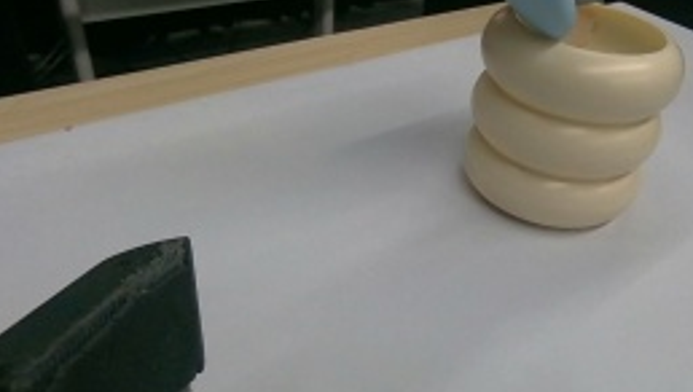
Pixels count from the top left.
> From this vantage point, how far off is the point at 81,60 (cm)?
155.5
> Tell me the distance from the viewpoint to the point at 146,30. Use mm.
1980
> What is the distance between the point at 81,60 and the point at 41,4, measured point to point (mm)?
195
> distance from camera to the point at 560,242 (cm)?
29.7
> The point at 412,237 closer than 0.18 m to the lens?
no
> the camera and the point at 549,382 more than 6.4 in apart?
yes
